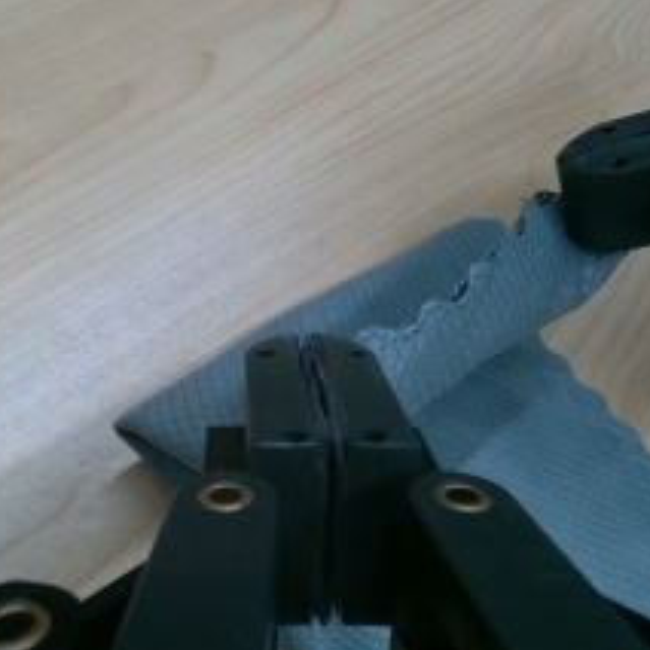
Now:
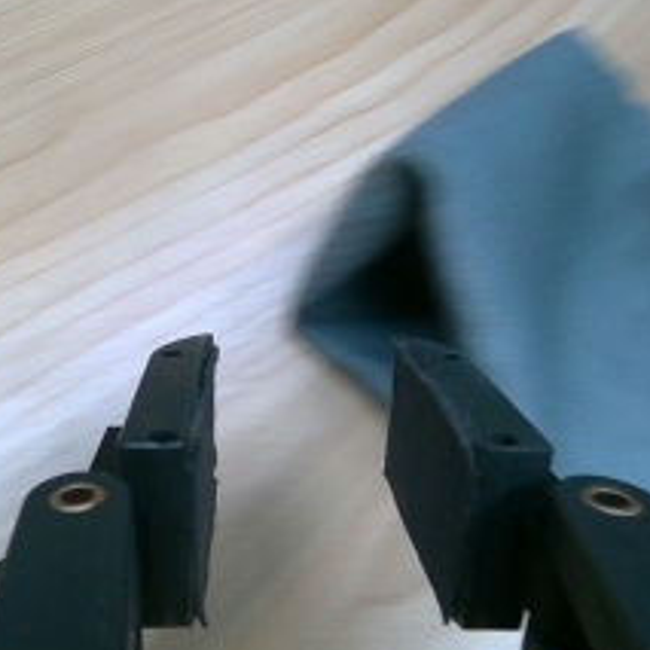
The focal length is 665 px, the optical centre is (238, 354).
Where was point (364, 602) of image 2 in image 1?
out of view
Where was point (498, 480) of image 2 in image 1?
on the gripper
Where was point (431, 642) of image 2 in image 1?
out of view
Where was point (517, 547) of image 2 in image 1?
on the gripper
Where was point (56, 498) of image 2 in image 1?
on the gripper
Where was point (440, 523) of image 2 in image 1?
on the gripper
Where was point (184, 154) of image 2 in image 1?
hidden
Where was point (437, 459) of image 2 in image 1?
on the gripper
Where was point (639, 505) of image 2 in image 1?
on the gripper
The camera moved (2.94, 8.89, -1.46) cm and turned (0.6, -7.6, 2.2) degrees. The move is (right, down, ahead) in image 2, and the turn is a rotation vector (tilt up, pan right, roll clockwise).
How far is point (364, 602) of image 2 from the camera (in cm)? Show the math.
In image 1: out of view, so can't triangulate
Depth ≈ 12.2 cm
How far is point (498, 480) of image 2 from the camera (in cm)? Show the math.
In image 1: it moves with the camera, so can't triangulate
Depth ≈ 7.0 cm
